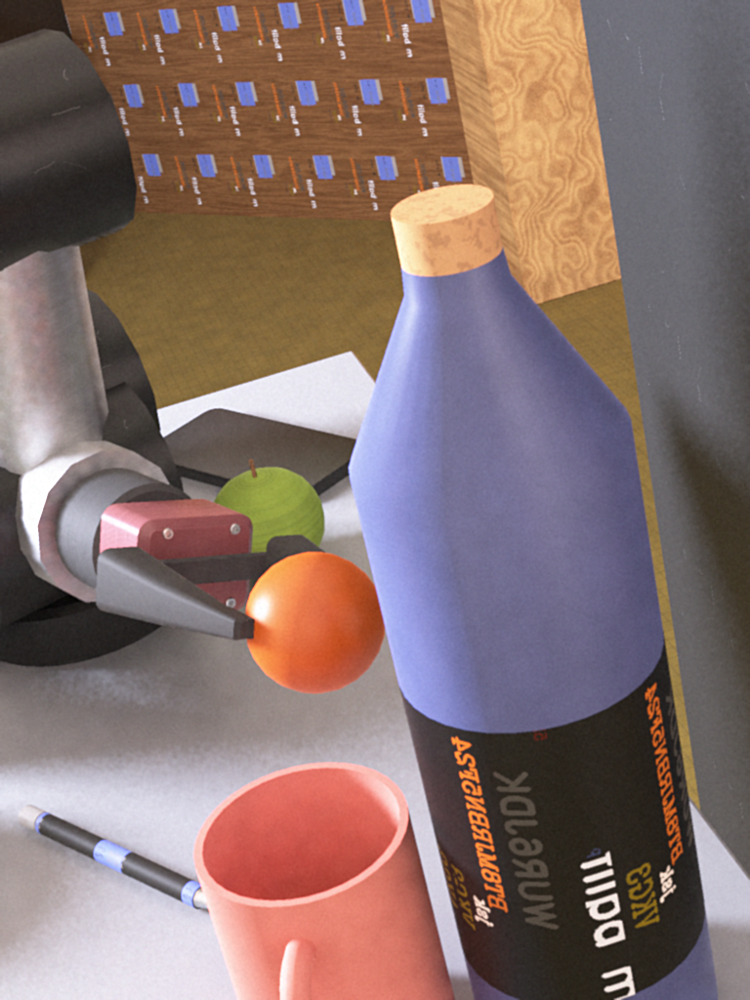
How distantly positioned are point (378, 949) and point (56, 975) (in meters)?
0.188

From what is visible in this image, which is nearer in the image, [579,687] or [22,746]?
[579,687]

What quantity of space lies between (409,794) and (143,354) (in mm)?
3022

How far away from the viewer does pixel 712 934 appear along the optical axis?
67.5 cm

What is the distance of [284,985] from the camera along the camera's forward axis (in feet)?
1.885

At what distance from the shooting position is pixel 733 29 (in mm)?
967

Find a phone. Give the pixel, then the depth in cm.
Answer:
[260,438], 111.9 cm

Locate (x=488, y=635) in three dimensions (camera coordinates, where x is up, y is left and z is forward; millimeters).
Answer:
(-40, -34, 533)

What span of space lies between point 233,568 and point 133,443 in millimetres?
126

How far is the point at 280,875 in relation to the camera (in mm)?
665

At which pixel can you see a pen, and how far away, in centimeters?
[114, 856], 77.6 centimeters

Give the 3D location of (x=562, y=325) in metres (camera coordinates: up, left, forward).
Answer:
(0.334, -0.360, 3.430)

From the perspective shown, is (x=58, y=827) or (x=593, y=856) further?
(x=58, y=827)

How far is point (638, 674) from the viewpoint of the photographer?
1.823 feet

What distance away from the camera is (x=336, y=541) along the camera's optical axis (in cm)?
100.1

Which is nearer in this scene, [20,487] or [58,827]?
[58,827]

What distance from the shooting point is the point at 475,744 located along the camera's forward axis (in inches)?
21.92

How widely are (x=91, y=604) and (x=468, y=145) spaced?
9.180 feet

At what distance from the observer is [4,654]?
3.110 ft
